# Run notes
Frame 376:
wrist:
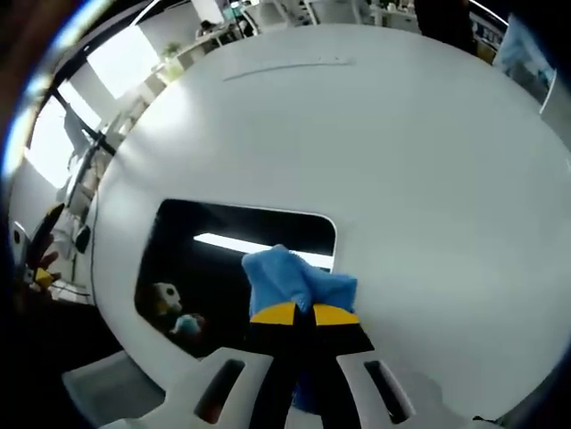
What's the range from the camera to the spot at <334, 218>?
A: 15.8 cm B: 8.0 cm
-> A
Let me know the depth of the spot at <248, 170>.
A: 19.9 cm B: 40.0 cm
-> A
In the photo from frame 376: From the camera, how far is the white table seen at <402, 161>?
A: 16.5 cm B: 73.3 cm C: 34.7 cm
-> A
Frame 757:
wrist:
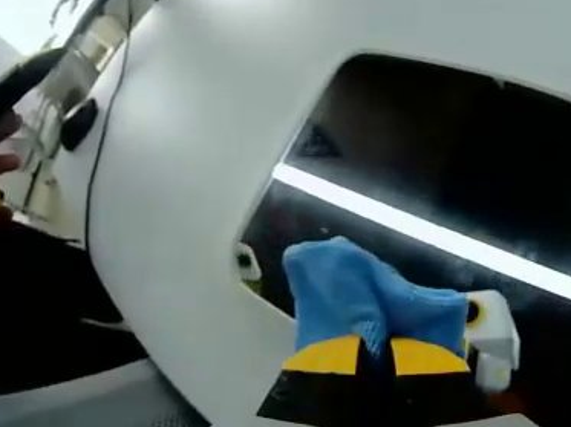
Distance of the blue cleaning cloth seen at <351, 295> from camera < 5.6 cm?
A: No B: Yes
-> A
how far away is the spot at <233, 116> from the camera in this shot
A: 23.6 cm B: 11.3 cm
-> A
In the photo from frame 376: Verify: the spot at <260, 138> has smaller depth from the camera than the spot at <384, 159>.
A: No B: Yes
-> A
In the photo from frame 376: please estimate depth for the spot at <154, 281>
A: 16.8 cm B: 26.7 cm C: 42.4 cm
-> A
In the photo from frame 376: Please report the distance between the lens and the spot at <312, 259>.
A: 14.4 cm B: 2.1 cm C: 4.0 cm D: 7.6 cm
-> A
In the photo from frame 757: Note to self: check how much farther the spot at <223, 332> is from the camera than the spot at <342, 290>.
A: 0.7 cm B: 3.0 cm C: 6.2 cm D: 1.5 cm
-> C
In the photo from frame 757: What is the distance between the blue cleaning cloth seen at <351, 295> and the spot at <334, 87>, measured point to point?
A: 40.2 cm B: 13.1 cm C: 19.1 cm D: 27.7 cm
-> B
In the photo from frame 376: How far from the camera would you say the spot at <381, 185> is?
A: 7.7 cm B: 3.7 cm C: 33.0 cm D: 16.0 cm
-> D
